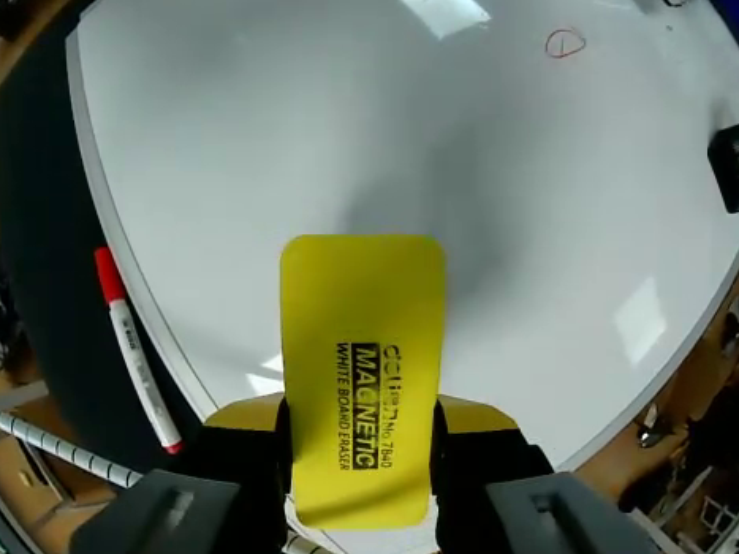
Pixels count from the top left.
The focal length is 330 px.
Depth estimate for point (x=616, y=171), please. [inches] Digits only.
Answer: 7.0
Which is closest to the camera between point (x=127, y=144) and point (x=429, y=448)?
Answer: point (x=429, y=448)
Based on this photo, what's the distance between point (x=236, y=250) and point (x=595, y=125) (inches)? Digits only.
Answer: 9.8
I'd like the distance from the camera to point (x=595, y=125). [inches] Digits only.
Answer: 6.9
